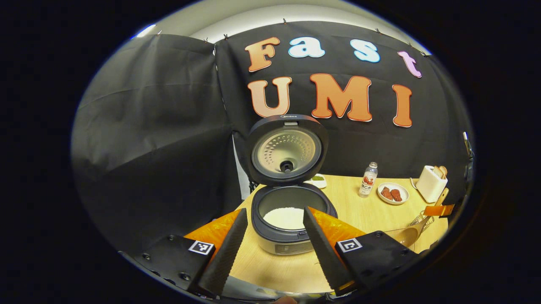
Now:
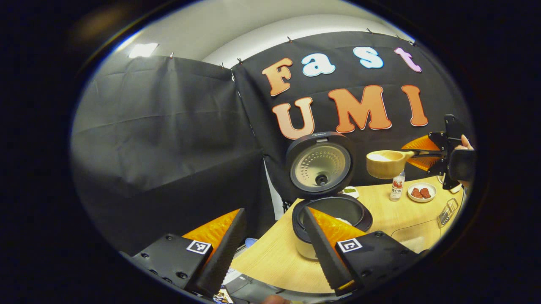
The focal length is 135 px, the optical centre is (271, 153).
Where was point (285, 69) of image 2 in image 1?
[270, 47]
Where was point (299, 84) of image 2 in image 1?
[282, 63]
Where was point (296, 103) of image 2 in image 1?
[273, 81]
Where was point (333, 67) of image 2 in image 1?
[322, 52]
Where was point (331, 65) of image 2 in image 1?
[320, 50]
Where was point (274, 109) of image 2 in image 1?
[249, 85]
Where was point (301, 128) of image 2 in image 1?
[275, 107]
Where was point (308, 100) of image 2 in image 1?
[287, 80]
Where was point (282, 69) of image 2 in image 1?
[267, 46]
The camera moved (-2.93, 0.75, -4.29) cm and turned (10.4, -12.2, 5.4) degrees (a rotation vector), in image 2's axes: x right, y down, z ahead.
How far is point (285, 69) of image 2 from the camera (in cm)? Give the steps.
Match in image 1: (270, 47)
Lens distortion: too large to triangulate
Depth by eye ≈ 79.1 cm
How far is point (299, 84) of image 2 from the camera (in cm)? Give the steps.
Match in image 1: (282, 63)
Lens distortion: too large to triangulate
Depth by eye ≈ 77.7 cm
